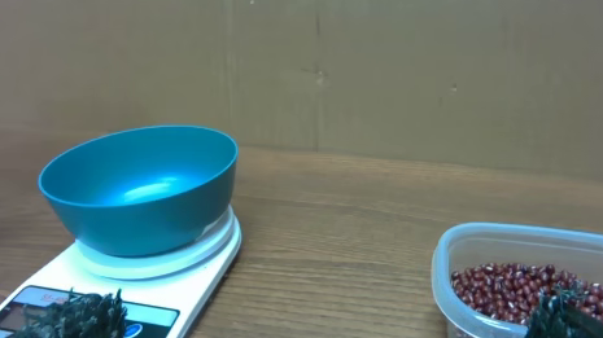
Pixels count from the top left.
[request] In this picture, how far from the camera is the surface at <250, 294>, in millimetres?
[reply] About 371 millimetres.
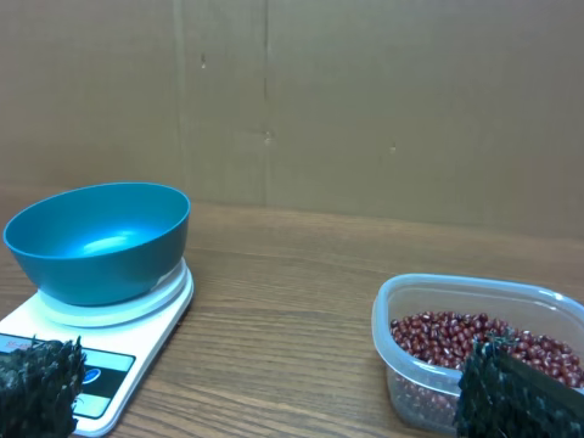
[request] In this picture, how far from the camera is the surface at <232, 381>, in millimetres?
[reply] About 323 millimetres.
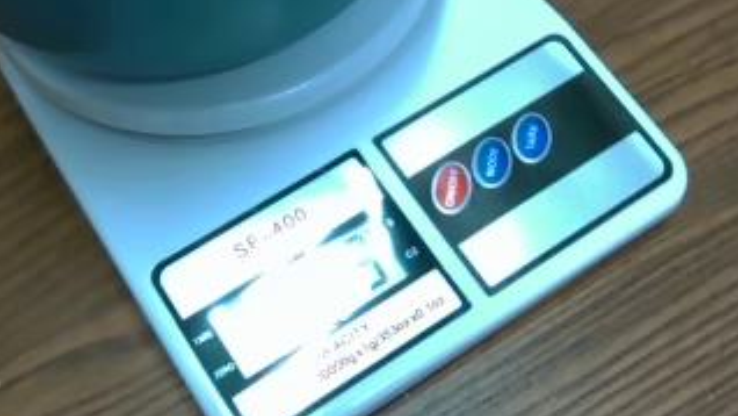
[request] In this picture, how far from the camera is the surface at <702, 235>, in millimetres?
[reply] About 229 millimetres.
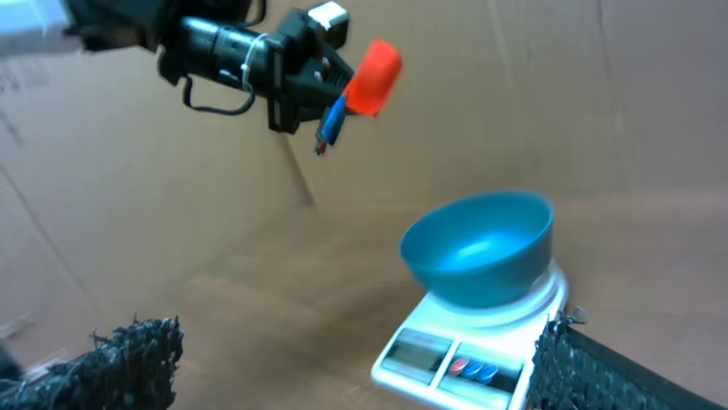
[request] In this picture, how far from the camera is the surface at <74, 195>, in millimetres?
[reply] About 788 millimetres.
